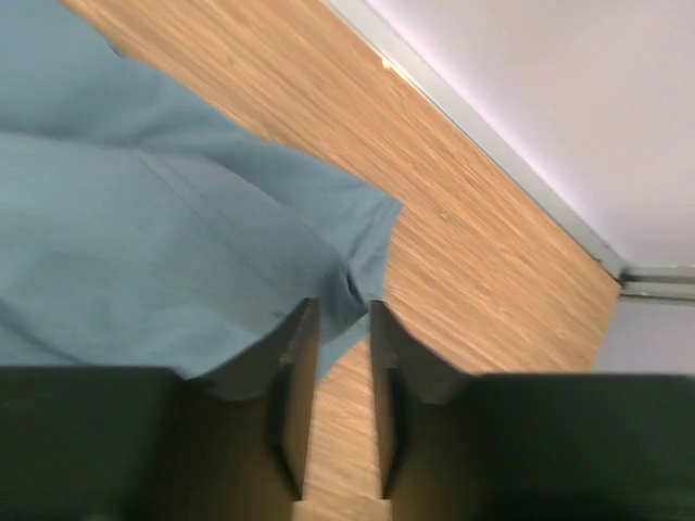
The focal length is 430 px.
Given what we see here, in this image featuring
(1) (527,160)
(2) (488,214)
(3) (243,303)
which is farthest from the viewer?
(1) (527,160)

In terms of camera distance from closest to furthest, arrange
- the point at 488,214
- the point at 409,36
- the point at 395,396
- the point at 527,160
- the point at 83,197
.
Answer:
the point at 395,396, the point at 83,197, the point at 409,36, the point at 488,214, the point at 527,160

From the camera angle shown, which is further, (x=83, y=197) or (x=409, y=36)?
(x=409, y=36)

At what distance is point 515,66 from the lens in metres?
0.312

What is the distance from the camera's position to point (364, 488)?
30.4 cm

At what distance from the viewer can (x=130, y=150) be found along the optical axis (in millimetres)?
229

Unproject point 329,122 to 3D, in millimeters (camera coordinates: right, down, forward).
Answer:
(-14, -96, 295)

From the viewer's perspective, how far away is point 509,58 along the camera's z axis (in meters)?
0.308

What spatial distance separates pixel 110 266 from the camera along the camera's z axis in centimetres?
22.3

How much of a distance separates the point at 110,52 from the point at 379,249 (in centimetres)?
20.2

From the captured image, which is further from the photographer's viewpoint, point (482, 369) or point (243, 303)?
point (482, 369)

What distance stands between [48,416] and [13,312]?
0.769ft

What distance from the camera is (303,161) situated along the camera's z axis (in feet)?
0.900

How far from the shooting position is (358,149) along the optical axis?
30.5 cm

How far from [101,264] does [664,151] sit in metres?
0.383

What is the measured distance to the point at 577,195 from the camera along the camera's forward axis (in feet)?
1.333

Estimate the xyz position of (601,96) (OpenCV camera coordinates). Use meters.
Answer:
(0.178, -0.116, 0.297)

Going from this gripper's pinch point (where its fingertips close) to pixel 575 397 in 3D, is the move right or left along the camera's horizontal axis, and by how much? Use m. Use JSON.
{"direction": "right", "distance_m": 0.021}

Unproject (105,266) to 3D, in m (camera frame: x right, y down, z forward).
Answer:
(-0.128, 0.003, 0.223)

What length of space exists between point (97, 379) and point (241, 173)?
0.793ft

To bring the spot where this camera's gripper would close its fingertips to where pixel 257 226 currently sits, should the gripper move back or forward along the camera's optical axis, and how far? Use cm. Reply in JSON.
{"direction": "forward", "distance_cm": 9.7}

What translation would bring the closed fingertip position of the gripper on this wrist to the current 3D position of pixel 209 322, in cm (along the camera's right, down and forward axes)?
(-7.7, 1.8, 9.3)

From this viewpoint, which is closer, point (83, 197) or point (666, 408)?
point (666, 408)

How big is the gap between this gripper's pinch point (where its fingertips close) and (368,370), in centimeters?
17.0

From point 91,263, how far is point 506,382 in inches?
9.32

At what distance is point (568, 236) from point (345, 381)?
261 millimetres

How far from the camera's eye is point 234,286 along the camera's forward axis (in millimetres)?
242
